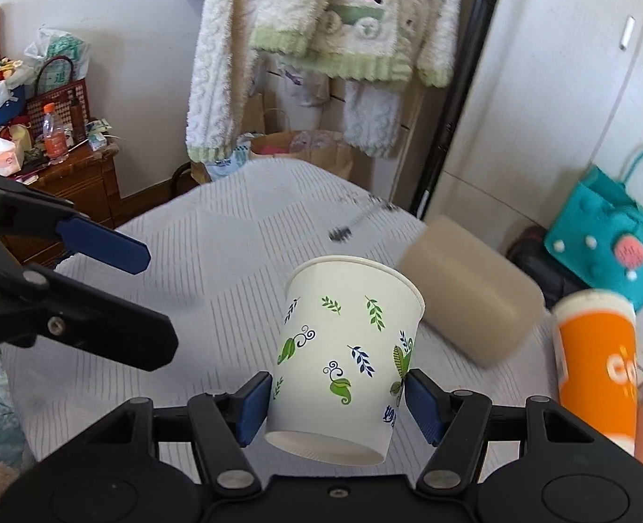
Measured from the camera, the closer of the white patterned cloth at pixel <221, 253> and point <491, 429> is point <491, 429>.
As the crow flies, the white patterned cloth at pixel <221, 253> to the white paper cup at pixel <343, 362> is 0.205 m.
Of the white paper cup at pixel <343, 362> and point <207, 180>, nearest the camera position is the white paper cup at pixel <343, 362>.
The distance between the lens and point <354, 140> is 1.032 m.
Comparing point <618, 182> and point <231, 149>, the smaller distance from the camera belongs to point <618, 182>.
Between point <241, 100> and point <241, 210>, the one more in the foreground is point <241, 210>.
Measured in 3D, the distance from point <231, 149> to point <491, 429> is 0.975 m.
